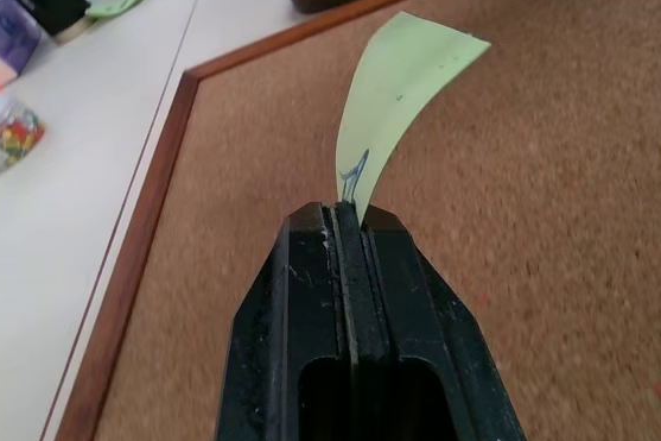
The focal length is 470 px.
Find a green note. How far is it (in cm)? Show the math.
Pixel: (398, 101)
Endpoints: (335, 172), (442, 25)
Apparent size = √((442 − 335)² + (172 − 25)²) = 182 px
True size ≈ 3.7 cm
Distance from the camera = focal length × true size / apparent size = 470 × 3.7 / 182 = 9.6 cm
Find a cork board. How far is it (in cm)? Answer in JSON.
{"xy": [529, 252], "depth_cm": 14.4}
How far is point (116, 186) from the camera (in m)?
0.299
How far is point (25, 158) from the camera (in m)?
0.398
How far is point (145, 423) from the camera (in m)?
0.167
